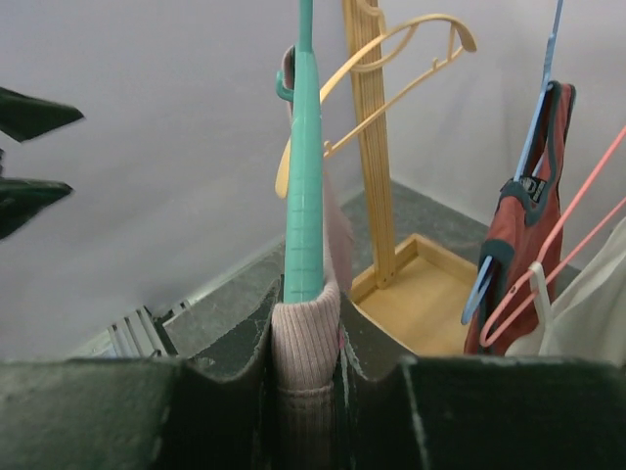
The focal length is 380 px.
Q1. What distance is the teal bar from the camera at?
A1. Around 12.1 centimetres.

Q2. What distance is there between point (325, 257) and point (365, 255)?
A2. Around 78.7 centimetres.

